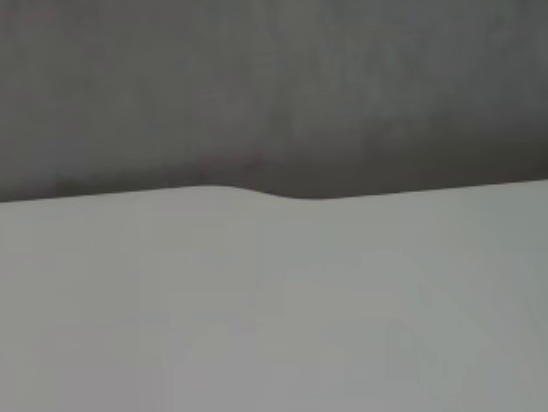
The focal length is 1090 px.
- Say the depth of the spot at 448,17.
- 0.533 meters
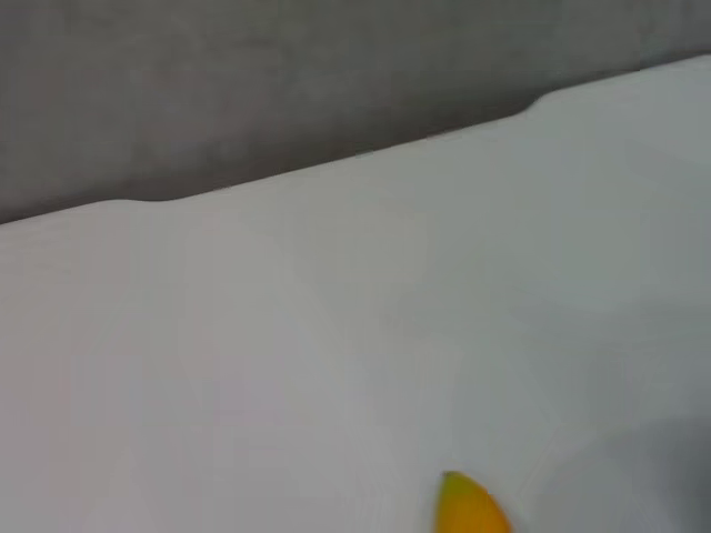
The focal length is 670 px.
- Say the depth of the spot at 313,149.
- 0.574 meters
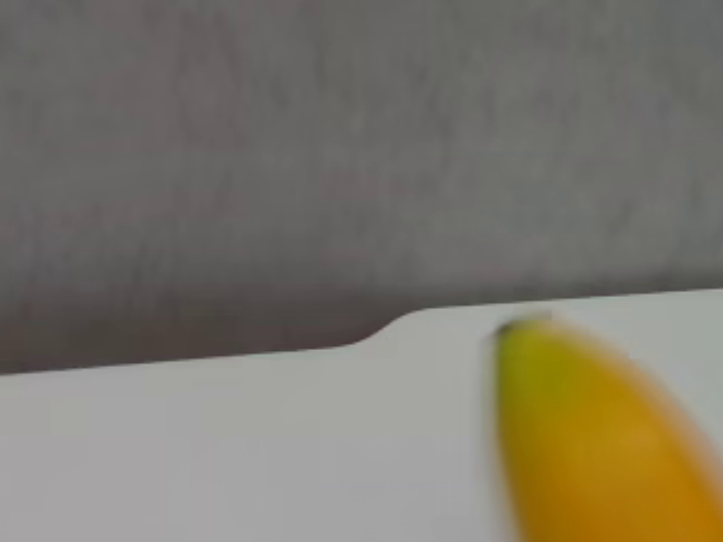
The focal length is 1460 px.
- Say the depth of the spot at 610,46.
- 0.602 meters
